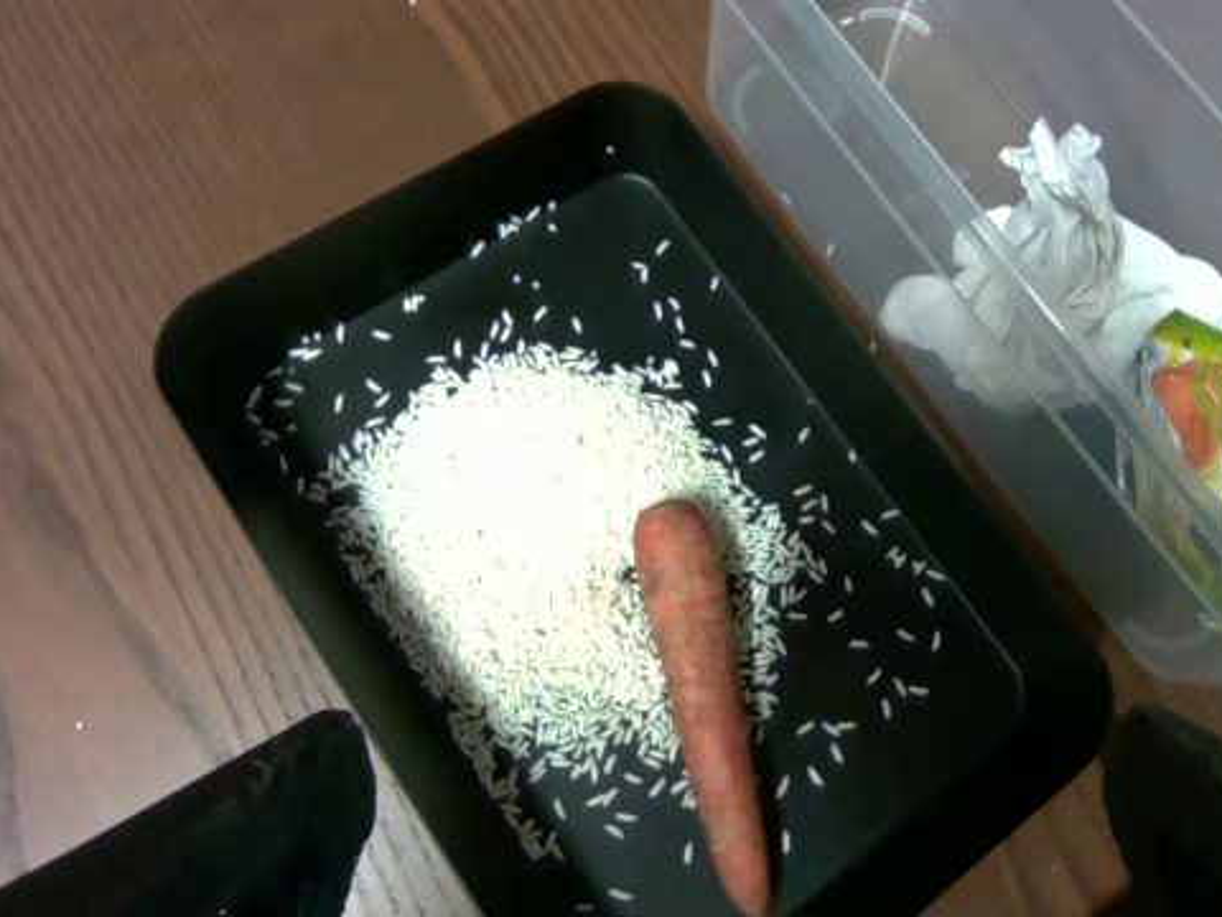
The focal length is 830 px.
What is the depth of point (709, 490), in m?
0.291
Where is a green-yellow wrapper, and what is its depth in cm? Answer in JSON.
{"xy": [1197, 406], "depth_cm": 30.1}
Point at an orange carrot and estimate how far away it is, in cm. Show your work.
Pixel: (693, 676)
Endpoints: (673, 715), (746, 703)
Size in the image = √((746 − 673)² + (715 − 703)²) = 74 px
Physical size ≈ 2.3 cm
Depth = focal length × physical size / size in the image = 830 × 2.3 / 74 = 25.8 cm
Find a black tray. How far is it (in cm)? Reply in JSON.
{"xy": [215, 332], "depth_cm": 26.0}
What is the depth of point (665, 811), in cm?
26.3
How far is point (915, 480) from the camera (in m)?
0.283
